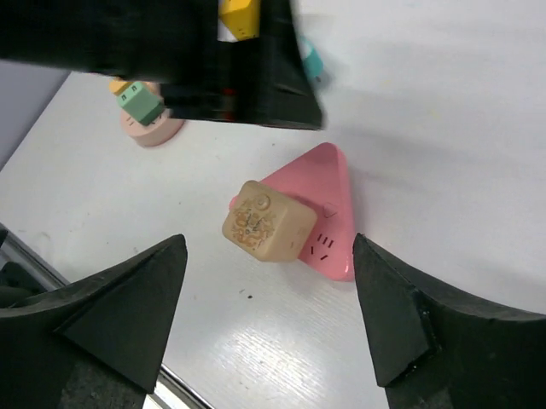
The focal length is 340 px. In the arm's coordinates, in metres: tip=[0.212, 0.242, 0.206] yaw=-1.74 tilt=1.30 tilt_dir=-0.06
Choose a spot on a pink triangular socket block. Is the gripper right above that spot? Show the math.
Pink triangular socket block: at (316, 179)
Where the gripper would land: (351, 298)
Gap right in the image ≈ -0.019 m
Gap up in the image ≈ 0.110 m
Image right, in the arm's axes = (cos(yaw), sin(yaw)) = (cos(-1.74), sin(-1.74)) = (-0.168, -0.986)
Image up, in the arm's axes = (-sin(yaw), cos(yaw)) = (0.986, -0.168)
Move = gap right · image right + gap up · image up = -0.019 · (-0.168, -0.986) + 0.110 · (0.986, -0.168) = (0.112, 0.000) m
New position = tip + move = (0.212, 0.242) + (0.112, 0.000) = (0.324, 0.242) m
Distance to move = √(0.112² + 0.000²) = 0.112 m
Lined up (within 0.02 m)? 0.112 ≥ 0.02, so no
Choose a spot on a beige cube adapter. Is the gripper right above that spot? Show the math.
Beige cube adapter: at (268, 223)
Where the gripper would land: (351, 298)
Gap right in the image ≈ -0.046 m
Gap up in the image ≈ 0.051 m
Image right, in the arm's axes = (cos(yaw), sin(yaw)) = (cos(-1.74), sin(-1.74)) = (-0.168, -0.986)
Image up, in the arm's axes = (-sin(yaw), cos(yaw)) = (0.986, -0.168)
Move = gap right · image right + gap up · image up = -0.046 · (-0.168, -0.986) + 0.051 · (0.986, -0.168) = (0.058, 0.037) m
New position = tip + move = (0.212, 0.242) + (0.058, 0.037) = (0.270, 0.279) m
Distance to move = √(0.058² + 0.037²) = 0.069 m
Lined up (within 0.02 m)? 0.069 ≥ 0.02, so no
